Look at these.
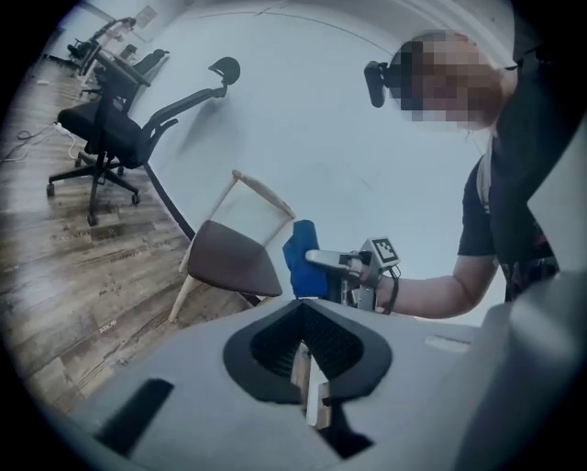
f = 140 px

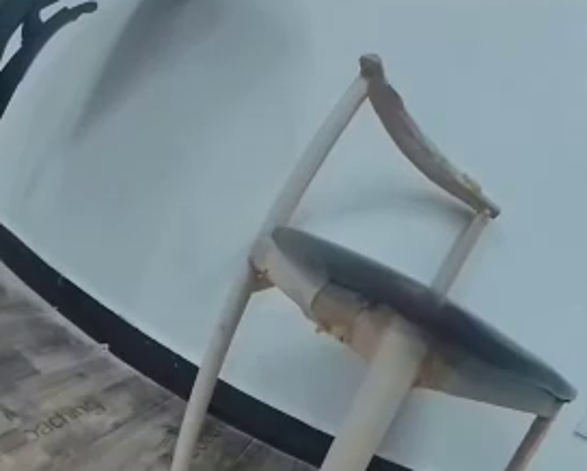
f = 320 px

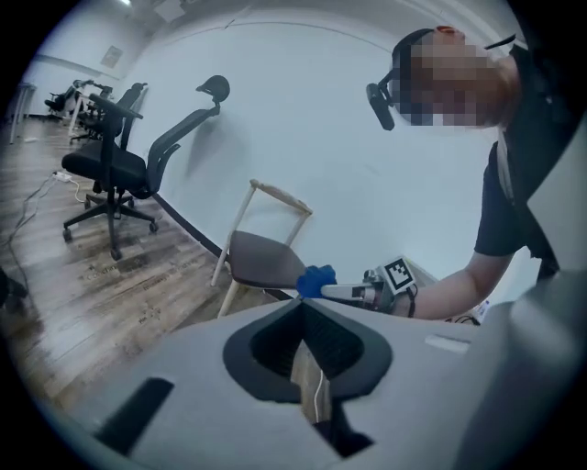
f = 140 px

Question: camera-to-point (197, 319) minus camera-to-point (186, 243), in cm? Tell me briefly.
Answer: Estimated -37.7cm.

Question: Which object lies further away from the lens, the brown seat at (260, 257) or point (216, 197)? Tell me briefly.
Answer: Farther: point (216, 197)

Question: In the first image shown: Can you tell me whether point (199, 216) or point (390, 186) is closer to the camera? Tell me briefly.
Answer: That's point (390, 186).

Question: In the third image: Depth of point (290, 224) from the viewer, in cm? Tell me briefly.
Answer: 85.9cm or so.

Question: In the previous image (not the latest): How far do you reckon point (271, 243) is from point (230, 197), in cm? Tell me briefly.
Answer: Straight line: 39.5cm.

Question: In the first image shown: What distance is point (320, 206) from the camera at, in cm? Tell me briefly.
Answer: I'd say 75.5cm.

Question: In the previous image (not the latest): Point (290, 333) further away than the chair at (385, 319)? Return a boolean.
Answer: true

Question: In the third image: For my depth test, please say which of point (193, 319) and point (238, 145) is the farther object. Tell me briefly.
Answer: The farther one is point (238, 145).

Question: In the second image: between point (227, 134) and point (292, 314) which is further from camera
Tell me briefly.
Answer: Point (227, 134) is further.

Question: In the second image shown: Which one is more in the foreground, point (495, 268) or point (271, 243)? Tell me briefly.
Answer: Point (271, 243) is closest.

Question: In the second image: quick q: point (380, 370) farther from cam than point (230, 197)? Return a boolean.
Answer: false

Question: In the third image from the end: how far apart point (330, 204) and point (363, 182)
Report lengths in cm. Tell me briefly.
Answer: Around 22.8cm, point to point.

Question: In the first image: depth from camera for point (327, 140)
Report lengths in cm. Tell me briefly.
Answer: 68.8cm, roughly.

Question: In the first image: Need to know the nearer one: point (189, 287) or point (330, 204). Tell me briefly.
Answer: Point (189, 287).

